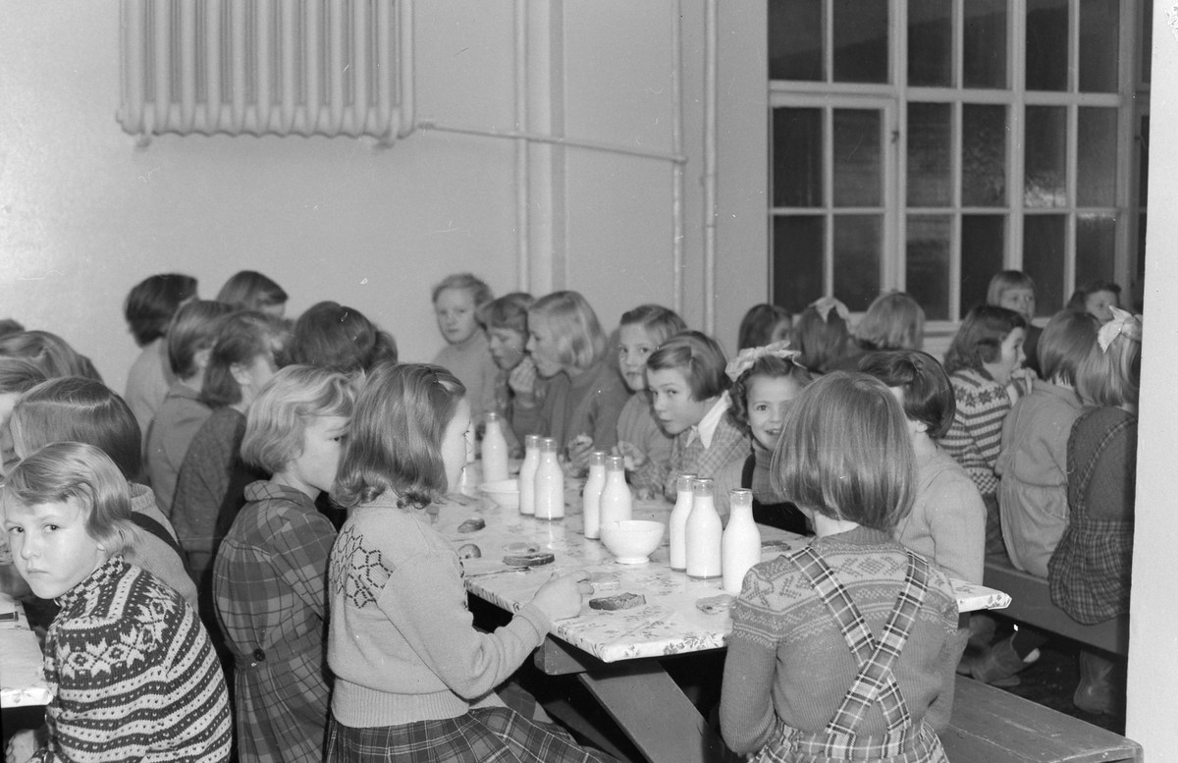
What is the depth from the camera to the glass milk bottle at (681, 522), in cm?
288.9
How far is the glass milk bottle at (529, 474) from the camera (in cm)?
359.6
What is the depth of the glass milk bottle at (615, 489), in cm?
318.9
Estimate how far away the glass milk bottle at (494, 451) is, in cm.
411.7
